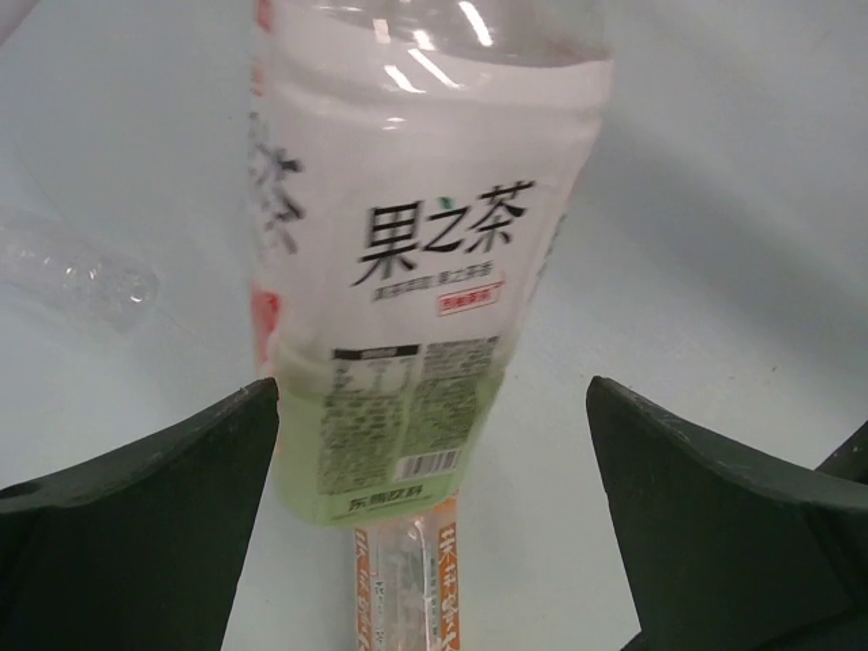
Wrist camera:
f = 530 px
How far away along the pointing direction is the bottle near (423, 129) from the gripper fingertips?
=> Approximately 1.2 inches
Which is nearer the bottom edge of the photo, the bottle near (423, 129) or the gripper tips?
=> The gripper tips
